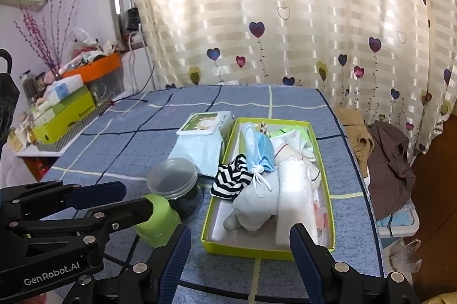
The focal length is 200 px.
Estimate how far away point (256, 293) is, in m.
0.194
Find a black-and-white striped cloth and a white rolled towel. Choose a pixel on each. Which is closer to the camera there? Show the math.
Black-and-white striped cloth: at (231, 179), depth ≈ 25.7 cm
White rolled towel: at (294, 189), depth ≈ 22.1 cm
Compare the depths: 22.1 < 25.7
Answer: white rolled towel
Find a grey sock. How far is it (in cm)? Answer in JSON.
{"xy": [256, 207], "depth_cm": 23.1}
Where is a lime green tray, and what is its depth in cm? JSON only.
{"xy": [218, 244], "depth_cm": 21.6}
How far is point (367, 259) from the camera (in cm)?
20.3
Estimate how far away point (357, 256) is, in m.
0.210
